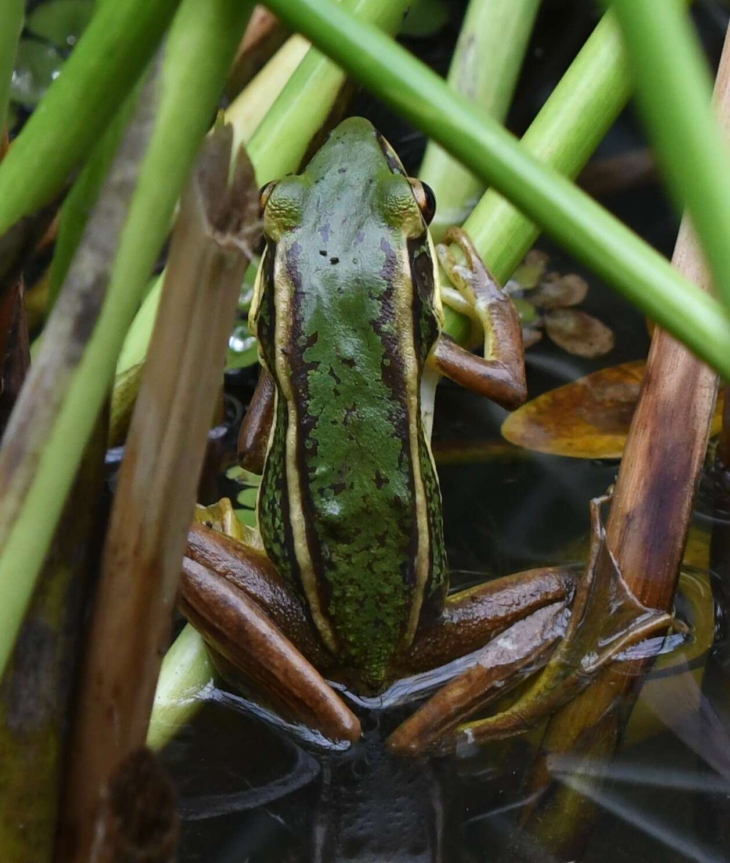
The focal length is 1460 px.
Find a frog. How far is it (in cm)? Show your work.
Location: (379, 476)
Edges: (327, 139), (422, 751)
Size in pixels = √((422 − 327)² + (751 − 139)²) = 619 px
Real size ≈ 6.6 cm
Distance from the camera = focal length × real size ÷ size in pixels = 1460 × 6.6 ÷ 619 = 15.6 cm
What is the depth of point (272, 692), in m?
0.153
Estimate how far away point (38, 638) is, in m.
0.107
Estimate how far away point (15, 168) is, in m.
0.100
